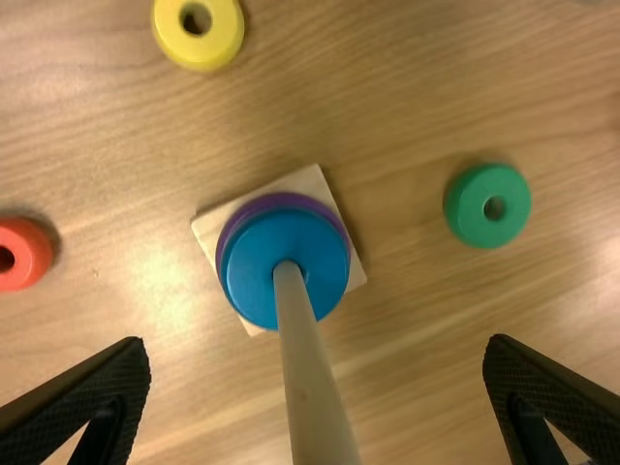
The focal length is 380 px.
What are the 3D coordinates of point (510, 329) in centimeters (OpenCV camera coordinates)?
(15.4, 7.8, 29.5)

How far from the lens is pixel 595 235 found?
0.947ft

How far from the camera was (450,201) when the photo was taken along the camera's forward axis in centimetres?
25.2

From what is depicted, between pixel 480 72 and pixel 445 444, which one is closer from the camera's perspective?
pixel 480 72

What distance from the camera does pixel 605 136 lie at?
271 millimetres

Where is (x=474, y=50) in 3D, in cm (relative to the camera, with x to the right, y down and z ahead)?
(10.4, -11.6, 24.3)

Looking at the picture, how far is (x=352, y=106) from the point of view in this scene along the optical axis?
9.39 inches

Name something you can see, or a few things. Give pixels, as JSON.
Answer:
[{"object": "glossy dark blue ring", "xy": [247, 283]}, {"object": "red-orange ring", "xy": [31, 254]}, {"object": "purple ring", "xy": [282, 201]}, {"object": "fat yellow ring", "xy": [218, 41]}]

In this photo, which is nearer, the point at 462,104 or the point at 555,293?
the point at 462,104

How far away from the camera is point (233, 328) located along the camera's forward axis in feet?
0.85

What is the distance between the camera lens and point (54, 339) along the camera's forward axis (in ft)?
0.79

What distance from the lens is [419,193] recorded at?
25.8 centimetres

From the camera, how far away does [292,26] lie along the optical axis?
223 millimetres

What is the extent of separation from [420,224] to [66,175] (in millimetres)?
226

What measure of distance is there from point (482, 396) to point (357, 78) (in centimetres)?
26.3

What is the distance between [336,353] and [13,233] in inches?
8.39

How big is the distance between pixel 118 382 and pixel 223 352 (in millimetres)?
197

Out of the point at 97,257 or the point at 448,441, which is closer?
the point at 97,257
